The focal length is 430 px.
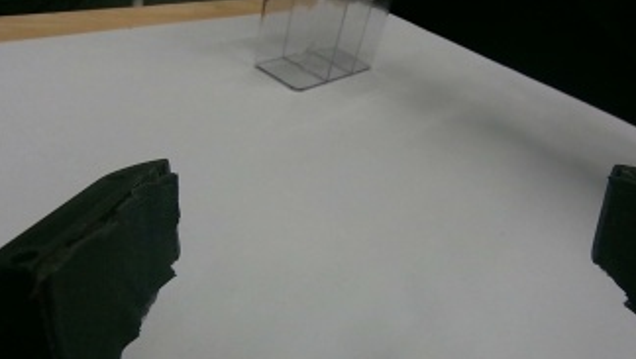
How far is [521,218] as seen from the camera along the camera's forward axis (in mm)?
305

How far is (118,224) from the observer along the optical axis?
6.8 centimetres

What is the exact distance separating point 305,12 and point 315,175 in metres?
0.148

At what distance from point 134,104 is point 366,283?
0.208m

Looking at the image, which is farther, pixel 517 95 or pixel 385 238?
pixel 517 95

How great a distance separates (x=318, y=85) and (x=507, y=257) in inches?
8.98

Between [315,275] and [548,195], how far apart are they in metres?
0.228

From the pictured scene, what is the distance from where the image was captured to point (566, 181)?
366 millimetres

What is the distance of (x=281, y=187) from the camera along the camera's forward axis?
0.900 ft

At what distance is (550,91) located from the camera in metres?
0.554

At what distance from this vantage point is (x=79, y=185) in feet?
0.785

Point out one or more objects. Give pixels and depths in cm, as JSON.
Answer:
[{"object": "container", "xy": [322, 20], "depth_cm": 35.3}]

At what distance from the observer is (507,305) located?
0.776ft

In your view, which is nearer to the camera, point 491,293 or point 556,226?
point 491,293

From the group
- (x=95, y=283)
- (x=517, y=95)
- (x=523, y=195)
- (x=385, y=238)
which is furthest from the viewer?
(x=517, y=95)

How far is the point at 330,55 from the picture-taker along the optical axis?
0.390 metres

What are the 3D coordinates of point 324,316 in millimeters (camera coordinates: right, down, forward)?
(4, 66, 206)

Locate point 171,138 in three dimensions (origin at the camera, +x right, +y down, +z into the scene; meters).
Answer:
(-0.097, -0.028, 0.290)
